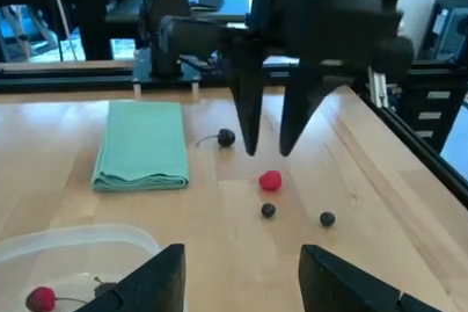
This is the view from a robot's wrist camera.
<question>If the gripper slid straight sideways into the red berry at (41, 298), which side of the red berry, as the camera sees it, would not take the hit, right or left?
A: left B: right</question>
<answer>A</answer>
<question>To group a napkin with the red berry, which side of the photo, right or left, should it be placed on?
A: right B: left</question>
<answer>B</answer>
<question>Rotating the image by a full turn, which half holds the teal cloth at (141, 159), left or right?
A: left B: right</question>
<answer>A</answer>
